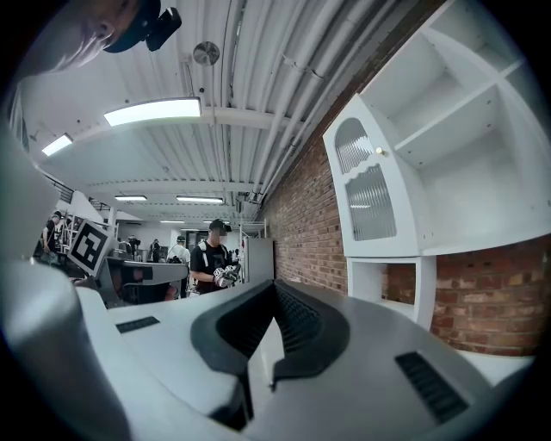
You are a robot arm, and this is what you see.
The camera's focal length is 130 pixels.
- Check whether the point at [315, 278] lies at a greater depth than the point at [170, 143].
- no
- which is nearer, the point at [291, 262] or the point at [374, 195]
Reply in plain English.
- Of the point at [374, 195] and the point at [291, 262], the one nearer the lens is the point at [374, 195].
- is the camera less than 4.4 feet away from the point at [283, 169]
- no
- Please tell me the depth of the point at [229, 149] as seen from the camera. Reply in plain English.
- The distance from the camera to the point at [229, 149] comes out to 6.6 feet.
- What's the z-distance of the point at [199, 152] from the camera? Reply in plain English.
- The distance from the camera to the point at [199, 152] is 6.3 feet.
